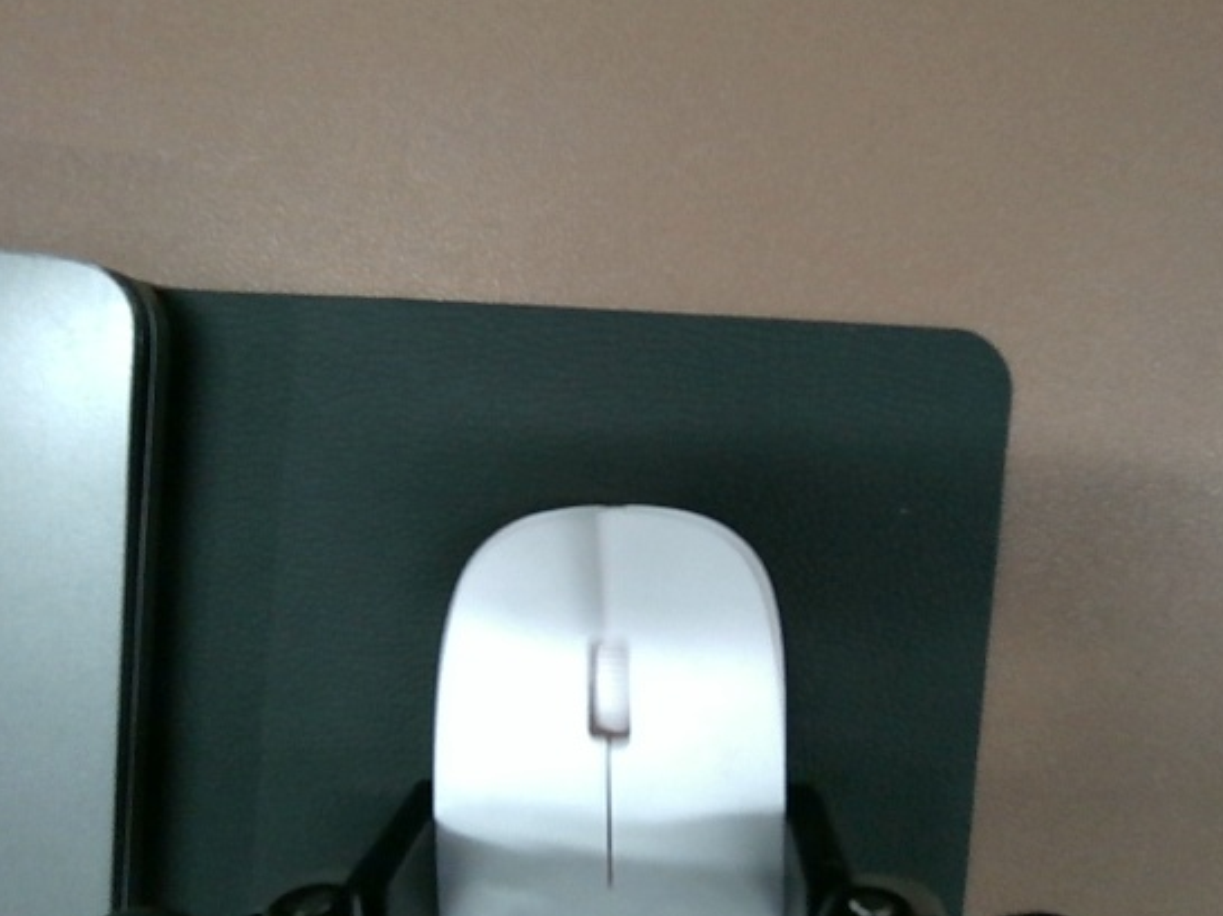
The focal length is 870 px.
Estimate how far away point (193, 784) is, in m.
0.157
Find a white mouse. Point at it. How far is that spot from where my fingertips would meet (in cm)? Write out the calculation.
Where the fingertips would meet: pixel (615, 857), depth ~ 16.4 cm
White mouse: pixel (610, 778), depth ~ 14.4 cm
Ahead = object depth - fingertip depth = 14.4 - 16.4 = -2.0 cm
Right of the fingertips ~ 0.0 cm
Down from the fingertips ~ -2.1 cm
Distance = sqrt(ahead**2 + right**2 + down**2) = sqrt((-2.0)**2 + 0.0**2 + (-2.1)**2) = 2.9 cm
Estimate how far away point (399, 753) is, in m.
0.158
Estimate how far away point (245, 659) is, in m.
0.155
